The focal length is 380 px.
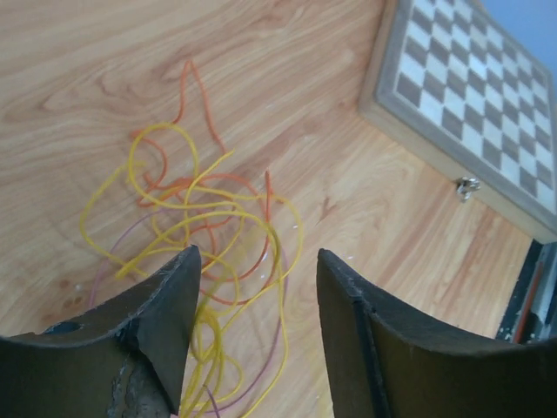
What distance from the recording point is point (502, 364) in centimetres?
4.1

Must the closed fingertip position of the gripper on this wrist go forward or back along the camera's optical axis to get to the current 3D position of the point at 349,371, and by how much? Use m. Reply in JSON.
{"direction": "back", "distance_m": 0.059}

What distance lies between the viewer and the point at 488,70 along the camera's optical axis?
0.477m

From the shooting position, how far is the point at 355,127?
358 millimetres

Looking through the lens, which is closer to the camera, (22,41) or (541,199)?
(22,41)

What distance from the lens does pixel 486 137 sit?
1.382ft

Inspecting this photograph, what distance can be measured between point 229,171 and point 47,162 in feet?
0.383

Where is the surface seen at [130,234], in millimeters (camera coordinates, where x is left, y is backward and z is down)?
(91, -225, 16)

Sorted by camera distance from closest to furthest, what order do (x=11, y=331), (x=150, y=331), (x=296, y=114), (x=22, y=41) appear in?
1. (x=150, y=331)
2. (x=11, y=331)
3. (x=22, y=41)
4. (x=296, y=114)

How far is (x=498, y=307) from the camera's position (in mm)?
378

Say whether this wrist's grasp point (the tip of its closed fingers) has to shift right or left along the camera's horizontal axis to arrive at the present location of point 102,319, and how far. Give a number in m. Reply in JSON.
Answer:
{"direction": "left", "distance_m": 0.028}

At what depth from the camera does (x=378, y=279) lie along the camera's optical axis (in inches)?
12.28

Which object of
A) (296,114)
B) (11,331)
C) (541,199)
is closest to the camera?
(11,331)

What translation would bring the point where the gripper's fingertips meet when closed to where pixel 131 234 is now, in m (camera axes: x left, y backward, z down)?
(0.081, -0.077, -0.003)

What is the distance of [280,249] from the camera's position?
0.275 m

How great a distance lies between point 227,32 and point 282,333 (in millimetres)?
247

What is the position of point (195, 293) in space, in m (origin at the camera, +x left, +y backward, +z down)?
(0.028, -0.126, 0.029)

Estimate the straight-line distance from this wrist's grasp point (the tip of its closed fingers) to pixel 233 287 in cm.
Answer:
10.6

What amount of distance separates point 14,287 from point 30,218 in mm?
39

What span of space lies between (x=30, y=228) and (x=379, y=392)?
20.4 centimetres

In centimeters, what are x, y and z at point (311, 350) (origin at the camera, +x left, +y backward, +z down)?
(-2.2, -26.1, 9.8)

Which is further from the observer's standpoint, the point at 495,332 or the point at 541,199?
the point at 541,199

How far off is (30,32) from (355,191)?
0.872ft

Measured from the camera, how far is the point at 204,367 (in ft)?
0.729

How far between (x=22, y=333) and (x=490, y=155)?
0.443 m

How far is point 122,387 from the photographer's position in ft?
0.195

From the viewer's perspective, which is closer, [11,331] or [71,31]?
[11,331]
